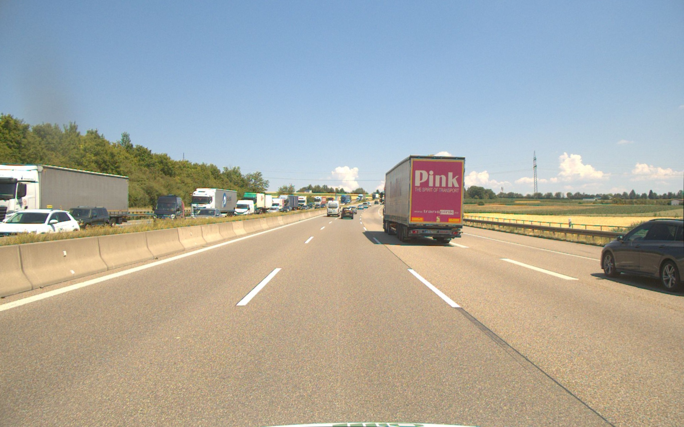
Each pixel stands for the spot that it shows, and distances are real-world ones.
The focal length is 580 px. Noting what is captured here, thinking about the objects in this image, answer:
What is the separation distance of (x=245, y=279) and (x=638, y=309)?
310 inches

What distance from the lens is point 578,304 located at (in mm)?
9908

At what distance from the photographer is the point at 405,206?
93.2ft

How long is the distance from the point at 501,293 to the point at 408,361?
5.76 m

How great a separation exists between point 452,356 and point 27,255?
860 cm

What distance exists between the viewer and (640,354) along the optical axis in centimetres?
644

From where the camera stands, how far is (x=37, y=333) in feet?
23.7

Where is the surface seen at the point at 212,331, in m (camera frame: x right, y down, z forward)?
(-1.73, 1.48, 7.33)

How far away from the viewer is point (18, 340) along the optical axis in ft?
22.3

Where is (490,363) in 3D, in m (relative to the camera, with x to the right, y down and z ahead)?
(1.49, 1.53, 5.99)

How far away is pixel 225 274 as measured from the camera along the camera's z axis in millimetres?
13852

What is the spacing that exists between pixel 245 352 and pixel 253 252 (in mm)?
14813

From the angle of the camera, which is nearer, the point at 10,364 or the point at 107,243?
the point at 10,364

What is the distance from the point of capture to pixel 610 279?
1383 cm

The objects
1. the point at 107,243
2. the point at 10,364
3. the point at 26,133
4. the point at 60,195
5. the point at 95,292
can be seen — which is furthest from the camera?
the point at 26,133

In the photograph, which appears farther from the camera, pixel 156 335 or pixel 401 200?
pixel 401 200

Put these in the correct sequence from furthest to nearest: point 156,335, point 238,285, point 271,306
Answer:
point 238,285, point 271,306, point 156,335

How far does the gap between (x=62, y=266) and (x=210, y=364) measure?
794cm

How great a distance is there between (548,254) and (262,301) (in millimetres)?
15362

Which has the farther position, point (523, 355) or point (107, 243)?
point (107, 243)

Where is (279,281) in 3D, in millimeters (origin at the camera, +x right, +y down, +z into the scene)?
(-1498, 1490, 12635)

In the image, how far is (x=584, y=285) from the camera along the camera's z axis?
12625mm

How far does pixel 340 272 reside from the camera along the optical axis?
583 inches
